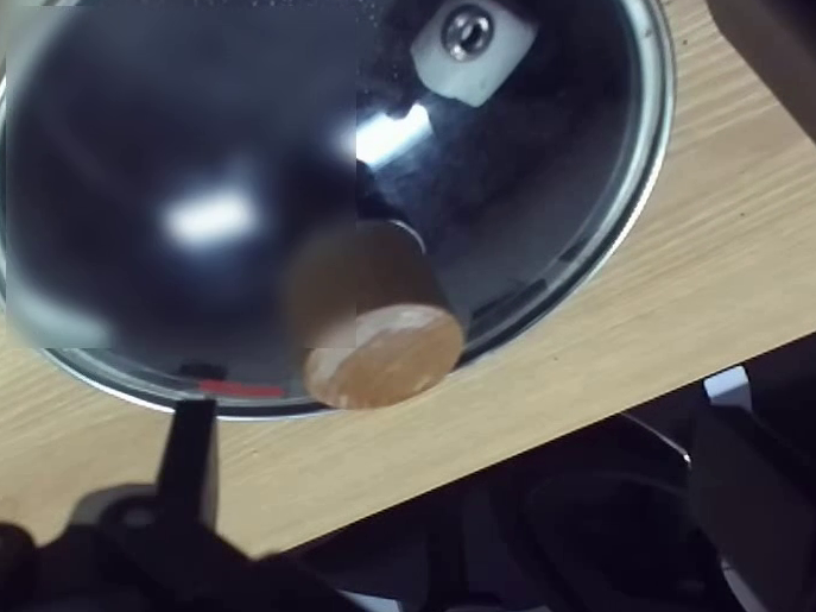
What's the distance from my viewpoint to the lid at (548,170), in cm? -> Roughly 21.1 cm.
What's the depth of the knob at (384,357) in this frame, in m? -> Roughly 0.181 m.
